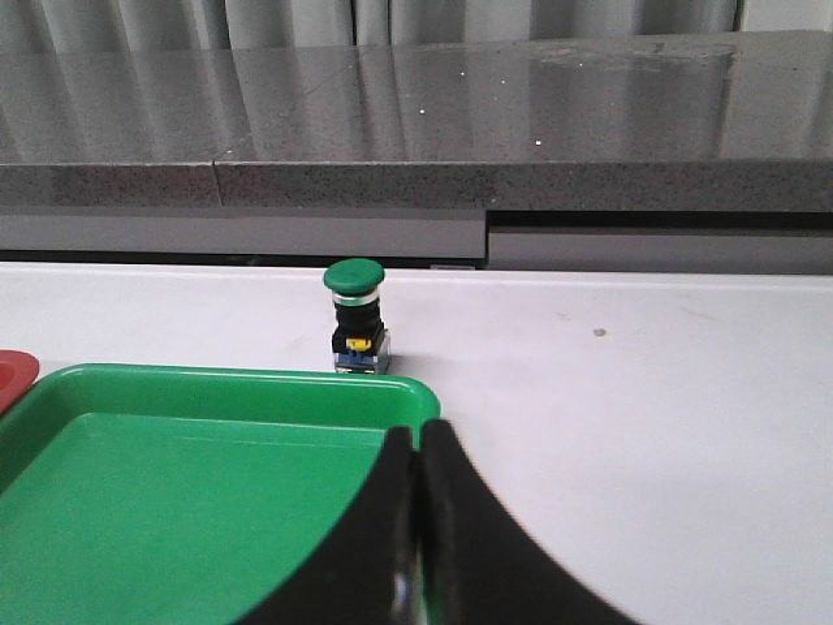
The way the green tray seen at column 165, row 491 must go, vertically in the frame, to land at the green button is up.
If the green button were picked up and set down at the green tray seen at column 165, row 491, it would have traveled across the image to the left.
